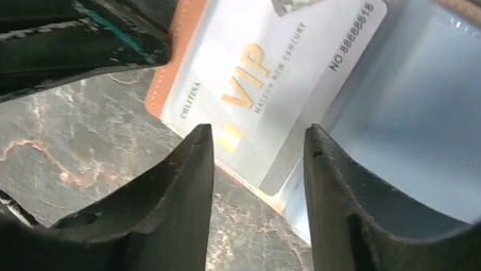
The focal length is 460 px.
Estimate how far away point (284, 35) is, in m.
0.167
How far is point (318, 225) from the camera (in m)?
0.110
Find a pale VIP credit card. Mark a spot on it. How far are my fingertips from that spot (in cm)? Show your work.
Where the fingertips would meet: pixel (258, 133), depth: about 15.0 cm
Pale VIP credit card: pixel (292, 20), depth: about 16.5 cm
Forward = object depth - fingertip depth = 16.5 - 15.0 = 1.5 cm
Right of the fingertips: about 1.2 cm
Down from the fingertips: about -3.8 cm
Total distance = sqrt(forward^2 + right^2 + down^2) = sqrt(1.5^2 + 1.2^2 + (-3.8)^2) = 4.3 cm
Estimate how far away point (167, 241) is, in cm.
7.4
